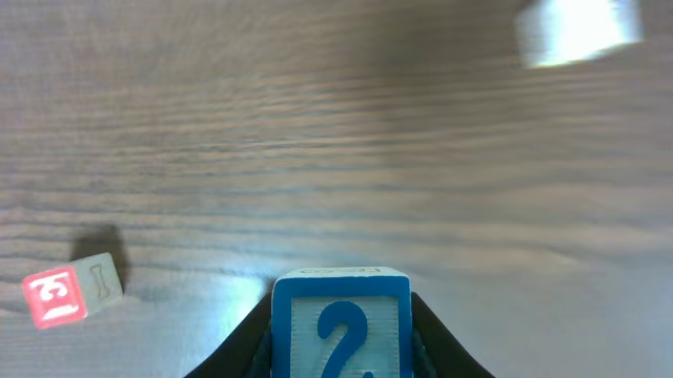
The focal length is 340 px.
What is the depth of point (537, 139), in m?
0.198
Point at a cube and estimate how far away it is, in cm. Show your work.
Pixel: (340, 306)
Edges: (271, 322), (411, 322)
Size in the image = 411 - 271 = 140 px
Actual size ≈ 3.0 cm
Distance = focal length · actual size / size in the image = 340 · 3.0 / 140 = 7.3 cm
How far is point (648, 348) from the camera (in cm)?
20.4
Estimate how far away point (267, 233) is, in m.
0.211
